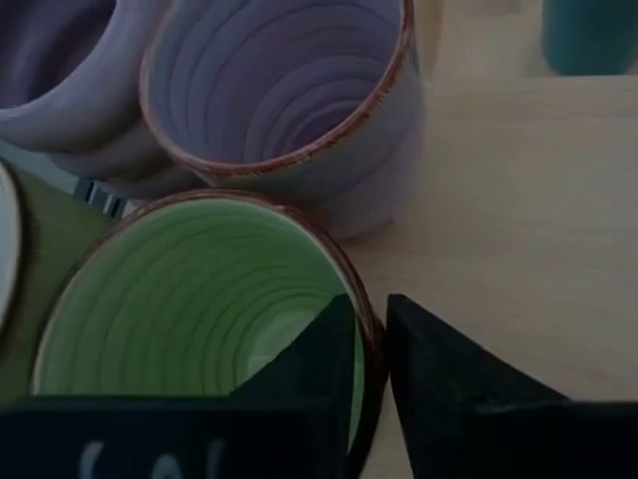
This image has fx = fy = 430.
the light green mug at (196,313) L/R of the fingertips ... left
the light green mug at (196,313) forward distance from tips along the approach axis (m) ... 0.03
